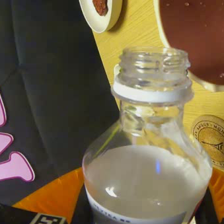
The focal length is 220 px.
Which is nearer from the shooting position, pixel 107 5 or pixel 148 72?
pixel 148 72

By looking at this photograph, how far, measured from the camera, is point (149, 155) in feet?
0.301

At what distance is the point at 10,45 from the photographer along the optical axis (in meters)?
0.595

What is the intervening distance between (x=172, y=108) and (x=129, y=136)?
0.024 metres

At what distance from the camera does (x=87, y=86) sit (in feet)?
2.127

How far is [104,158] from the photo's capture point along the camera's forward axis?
99 millimetres

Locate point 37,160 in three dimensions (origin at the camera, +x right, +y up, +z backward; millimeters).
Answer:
(-224, -170, -609)

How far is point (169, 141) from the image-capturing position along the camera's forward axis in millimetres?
92

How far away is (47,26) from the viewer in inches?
24.61

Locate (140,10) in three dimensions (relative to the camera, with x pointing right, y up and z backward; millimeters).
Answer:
(44, 198, -329)

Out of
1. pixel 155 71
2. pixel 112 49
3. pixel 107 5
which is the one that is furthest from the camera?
pixel 112 49

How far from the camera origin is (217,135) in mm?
271

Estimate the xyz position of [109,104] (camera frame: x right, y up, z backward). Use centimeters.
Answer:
(-0.8, 2.5, -66.2)

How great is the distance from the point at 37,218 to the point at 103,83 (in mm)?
601

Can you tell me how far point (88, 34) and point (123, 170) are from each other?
0.649m

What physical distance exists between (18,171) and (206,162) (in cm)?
62.4

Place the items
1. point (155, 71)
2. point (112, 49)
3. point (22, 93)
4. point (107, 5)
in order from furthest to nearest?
point (22, 93) → point (112, 49) → point (107, 5) → point (155, 71)

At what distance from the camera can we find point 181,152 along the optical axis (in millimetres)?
92

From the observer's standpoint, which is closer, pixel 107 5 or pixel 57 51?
pixel 107 5

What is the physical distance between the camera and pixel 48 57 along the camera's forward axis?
0.622 m

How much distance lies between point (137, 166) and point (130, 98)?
0.034 m

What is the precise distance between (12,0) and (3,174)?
64.0 cm

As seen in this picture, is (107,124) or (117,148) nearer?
(117,148)
